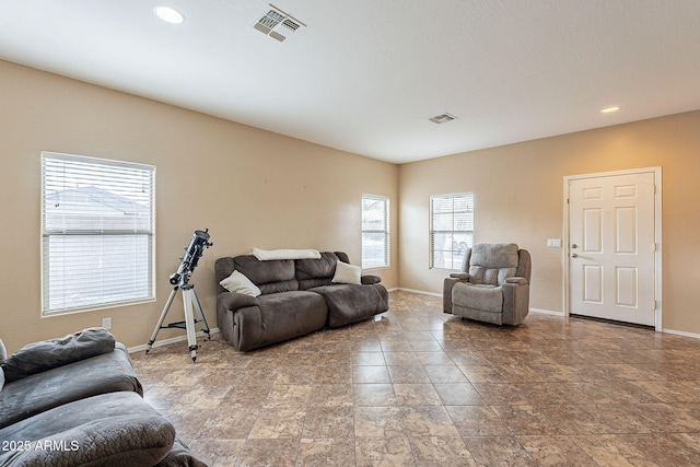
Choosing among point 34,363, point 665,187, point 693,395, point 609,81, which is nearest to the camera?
point 34,363

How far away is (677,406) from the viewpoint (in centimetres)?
218

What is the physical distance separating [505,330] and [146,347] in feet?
13.7

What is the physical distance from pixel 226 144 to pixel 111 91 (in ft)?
4.02

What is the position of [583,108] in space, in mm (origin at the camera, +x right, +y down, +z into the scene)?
(2710, -1447, 3574)

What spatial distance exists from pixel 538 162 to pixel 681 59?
7.37ft

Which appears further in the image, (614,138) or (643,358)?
(614,138)

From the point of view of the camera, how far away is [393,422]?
2.02m

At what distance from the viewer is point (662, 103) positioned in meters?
3.42

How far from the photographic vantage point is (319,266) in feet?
15.0

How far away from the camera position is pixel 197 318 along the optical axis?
364cm

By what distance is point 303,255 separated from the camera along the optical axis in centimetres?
447

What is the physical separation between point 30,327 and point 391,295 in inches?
195

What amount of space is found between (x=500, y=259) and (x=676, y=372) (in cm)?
207

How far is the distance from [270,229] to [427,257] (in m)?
3.21

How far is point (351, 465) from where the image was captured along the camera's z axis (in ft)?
5.42

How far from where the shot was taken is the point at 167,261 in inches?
136

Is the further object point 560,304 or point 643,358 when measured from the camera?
point 560,304

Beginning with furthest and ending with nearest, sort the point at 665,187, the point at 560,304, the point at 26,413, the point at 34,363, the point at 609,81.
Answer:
the point at 560,304
the point at 665,187
the point at 609,81
the point at 34,363
the point at 26,413

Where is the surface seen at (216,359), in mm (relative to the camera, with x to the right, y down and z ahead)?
(-1325, 1243, 3045)

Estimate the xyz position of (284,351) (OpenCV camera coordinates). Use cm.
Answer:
(-69, 124, 325)

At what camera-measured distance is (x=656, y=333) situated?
12.4ft
